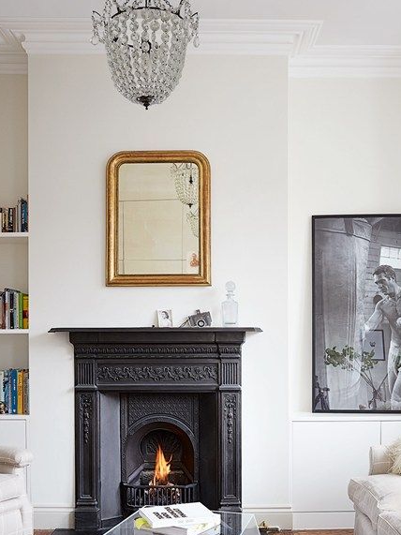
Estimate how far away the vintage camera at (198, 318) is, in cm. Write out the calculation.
Edges: (187, 319), (211, 319)
Actual span ≈ 15.1 cm
Span in the image = 211 - 187 = 24 px
Focal length ≈ 710 px
Distance = focal length * actual span / span in the image = 710 * 15.1 / 24 = 446.7 cm
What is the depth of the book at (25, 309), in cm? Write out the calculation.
Edges: (25, 293), (25, 329)
Actual span ≈ 22.6 cm
Span in the image = 329 - 293 = 36 px
Distance = focal length * actual span / span in the image = 710 * 22.6 / 36 = 445.7 cm
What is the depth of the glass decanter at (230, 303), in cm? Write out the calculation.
Edges: (230, 281), (230, 325)
Actual span ≈ 27.2 cm
Span in the image = 325 - 281 = 44 px
Distance = focal length * actual span / span in the image = 710 * 27.2 / 44 = 438.9 cm
